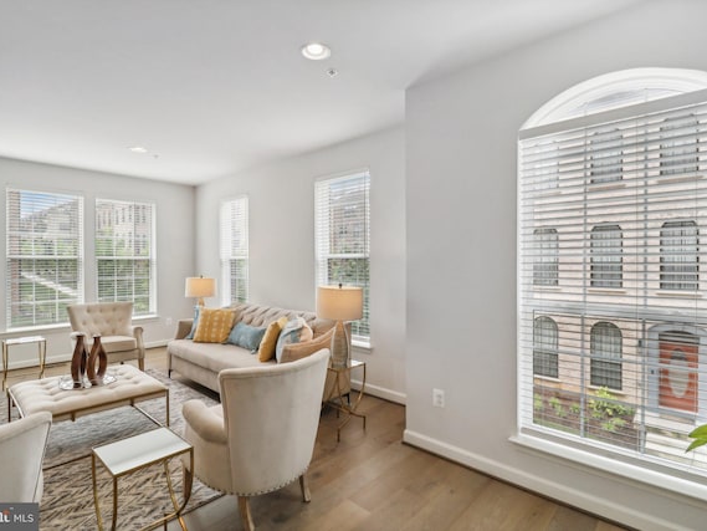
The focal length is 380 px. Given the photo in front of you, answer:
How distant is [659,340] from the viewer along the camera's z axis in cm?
196

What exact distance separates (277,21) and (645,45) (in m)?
1.90

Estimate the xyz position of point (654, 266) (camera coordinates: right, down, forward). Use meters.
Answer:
(1.55, 0.01, 1.97)

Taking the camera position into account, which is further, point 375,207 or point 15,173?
point 15,173

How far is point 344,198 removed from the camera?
13.8ft

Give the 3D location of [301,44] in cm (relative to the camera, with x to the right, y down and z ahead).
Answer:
(-32, -133, 228)

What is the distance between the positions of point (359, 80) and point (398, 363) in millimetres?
2545

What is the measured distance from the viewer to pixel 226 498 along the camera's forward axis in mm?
2199

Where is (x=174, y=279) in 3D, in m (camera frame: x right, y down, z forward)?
(-2.98, 0.23, 6.27)

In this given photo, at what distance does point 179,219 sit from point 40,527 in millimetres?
5047

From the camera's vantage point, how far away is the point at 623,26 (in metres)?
1.98

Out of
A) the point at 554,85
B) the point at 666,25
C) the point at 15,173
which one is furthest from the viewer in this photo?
the point at 15,173

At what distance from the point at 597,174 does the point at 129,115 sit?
3.67 meters

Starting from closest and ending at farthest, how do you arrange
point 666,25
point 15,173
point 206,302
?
1. point 666,25
2. point 15,173
3. point 206,302

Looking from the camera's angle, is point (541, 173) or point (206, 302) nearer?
point (541, 173)

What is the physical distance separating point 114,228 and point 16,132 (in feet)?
6.74

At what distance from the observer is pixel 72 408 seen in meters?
2.54

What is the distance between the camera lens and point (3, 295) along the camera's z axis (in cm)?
471

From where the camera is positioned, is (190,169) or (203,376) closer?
(203,376)

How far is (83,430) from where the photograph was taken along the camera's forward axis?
10.0 ft

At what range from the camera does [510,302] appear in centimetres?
237

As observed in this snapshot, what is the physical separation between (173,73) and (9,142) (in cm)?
286

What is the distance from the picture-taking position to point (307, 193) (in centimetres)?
456
